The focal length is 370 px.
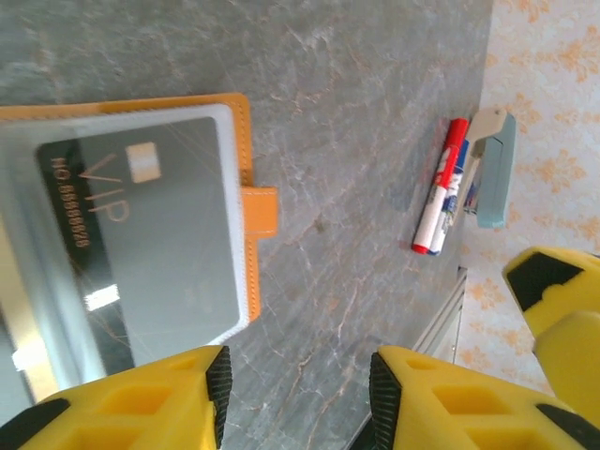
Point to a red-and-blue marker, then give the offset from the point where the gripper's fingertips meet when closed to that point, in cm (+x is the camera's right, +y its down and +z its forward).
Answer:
(441, 199), offset (14.2, -6.1, 26.7)

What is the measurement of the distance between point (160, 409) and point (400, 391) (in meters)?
0.043

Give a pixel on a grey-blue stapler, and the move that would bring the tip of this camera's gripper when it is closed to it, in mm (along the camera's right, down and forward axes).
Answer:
(492, 169), offset (215, -97, 307)

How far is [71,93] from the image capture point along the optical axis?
10.3cm

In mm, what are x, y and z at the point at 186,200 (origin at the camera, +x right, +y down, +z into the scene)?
(-37, -9, 124)

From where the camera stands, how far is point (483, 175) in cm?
40.3

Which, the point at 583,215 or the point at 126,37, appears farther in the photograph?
the point at 583,215

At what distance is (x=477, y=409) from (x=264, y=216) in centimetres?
10.6

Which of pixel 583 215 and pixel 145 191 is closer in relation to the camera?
pixel 145 191

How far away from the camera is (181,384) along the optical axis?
0.069m

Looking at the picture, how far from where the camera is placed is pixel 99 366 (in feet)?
0.378

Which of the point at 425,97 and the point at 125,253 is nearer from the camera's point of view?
the point at 125,253

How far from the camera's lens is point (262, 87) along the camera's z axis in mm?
160

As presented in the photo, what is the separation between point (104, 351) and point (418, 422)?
0.320ft

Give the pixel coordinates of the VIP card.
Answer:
(142, 247)

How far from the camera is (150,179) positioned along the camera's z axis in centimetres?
11.2

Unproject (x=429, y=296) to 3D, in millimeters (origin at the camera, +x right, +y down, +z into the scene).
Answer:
(167, 88, 456)

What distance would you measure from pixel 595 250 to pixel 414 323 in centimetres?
26.4

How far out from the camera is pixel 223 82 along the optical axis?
0.469ft

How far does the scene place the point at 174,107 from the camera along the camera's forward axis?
0.387 feet
